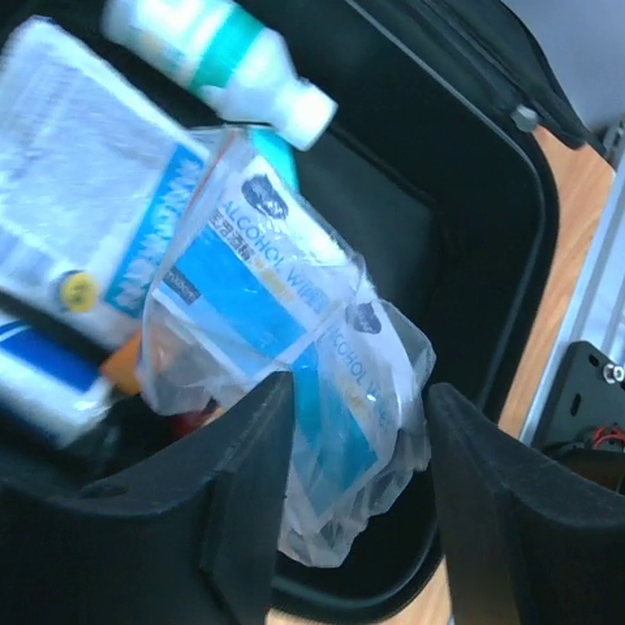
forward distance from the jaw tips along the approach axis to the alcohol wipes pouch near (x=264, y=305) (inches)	0.7
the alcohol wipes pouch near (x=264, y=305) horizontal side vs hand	left
